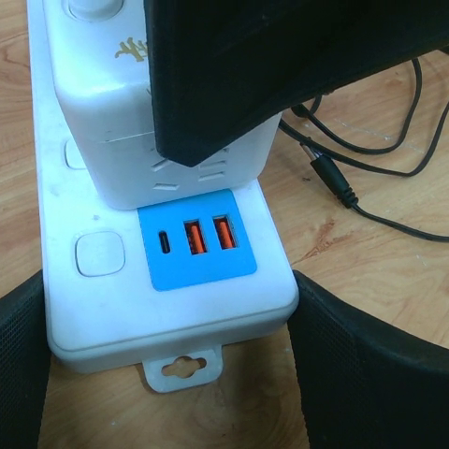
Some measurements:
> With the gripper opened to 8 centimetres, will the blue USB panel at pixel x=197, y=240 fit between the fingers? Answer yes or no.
Yes
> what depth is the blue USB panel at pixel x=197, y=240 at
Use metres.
Roughly 0.128 metres
